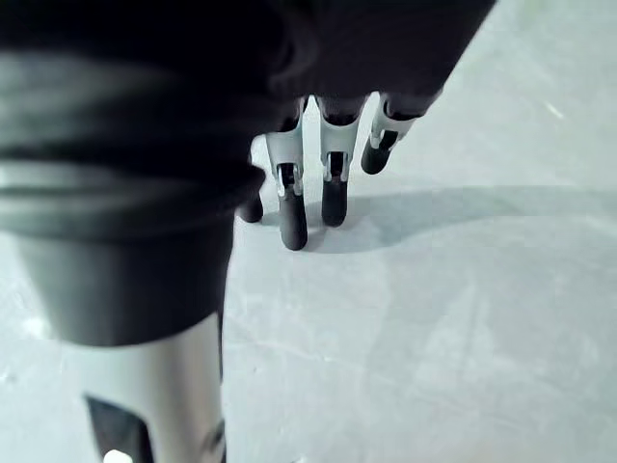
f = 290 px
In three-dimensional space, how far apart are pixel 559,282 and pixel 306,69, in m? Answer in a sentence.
Between pixel 559,282 and pixel 306,69, the distance is 0.236 metres.

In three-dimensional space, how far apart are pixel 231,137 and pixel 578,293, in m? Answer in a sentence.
Between pixel 231,137 and pixel 578,293, the distance is 0.260 metres.

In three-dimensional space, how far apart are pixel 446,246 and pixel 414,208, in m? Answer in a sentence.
Between pixel 446,246 and pixel 414,208, the distance is 0.032 metres.

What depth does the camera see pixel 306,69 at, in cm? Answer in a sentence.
Along the camera's viewing axis, pixel 306,69 is 5.7 centimetres out.

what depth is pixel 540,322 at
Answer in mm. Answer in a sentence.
In camera coordinates, pixel 540,322 has a depth of 188 millimetres.

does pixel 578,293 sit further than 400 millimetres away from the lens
no

